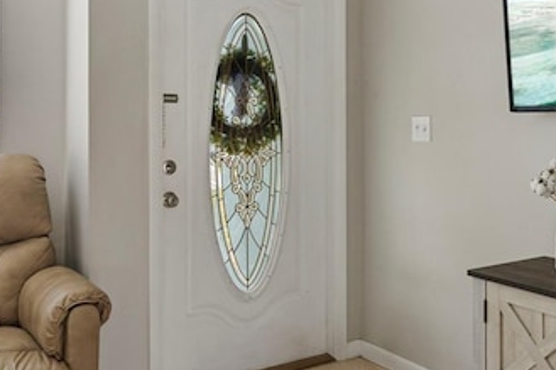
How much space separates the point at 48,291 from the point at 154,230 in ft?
2.15

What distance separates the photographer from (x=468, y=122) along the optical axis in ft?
8.95

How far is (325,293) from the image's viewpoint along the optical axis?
11.1ft

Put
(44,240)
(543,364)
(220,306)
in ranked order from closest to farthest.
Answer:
(543,364) → (44,240) → (220,306)

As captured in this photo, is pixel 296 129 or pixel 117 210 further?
pixel 296 129

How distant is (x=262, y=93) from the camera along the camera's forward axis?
315cm

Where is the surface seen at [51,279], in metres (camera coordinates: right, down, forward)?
(-0.82, 0.34, 2.36)

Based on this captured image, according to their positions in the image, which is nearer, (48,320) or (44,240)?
(48,320)

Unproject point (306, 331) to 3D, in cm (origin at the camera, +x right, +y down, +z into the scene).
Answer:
(15, 76, 335)

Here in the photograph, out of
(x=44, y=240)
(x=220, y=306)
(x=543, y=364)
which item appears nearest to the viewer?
(x=543, y=364)

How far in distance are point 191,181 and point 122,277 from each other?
0.54 metres

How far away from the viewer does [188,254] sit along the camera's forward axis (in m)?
3.00

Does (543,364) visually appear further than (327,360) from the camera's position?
No

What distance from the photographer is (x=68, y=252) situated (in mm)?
3006

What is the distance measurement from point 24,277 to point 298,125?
4.83ft

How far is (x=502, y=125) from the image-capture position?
102 inches

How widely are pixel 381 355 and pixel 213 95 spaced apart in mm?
1584

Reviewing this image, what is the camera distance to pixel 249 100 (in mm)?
3111

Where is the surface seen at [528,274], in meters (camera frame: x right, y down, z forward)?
(0.83, 0.30, 2.09)

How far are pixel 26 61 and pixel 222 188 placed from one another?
1.07 meters

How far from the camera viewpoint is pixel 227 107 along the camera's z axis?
10.0ft

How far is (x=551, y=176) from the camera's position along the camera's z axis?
2072 millimetres

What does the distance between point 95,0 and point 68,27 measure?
0.39 m
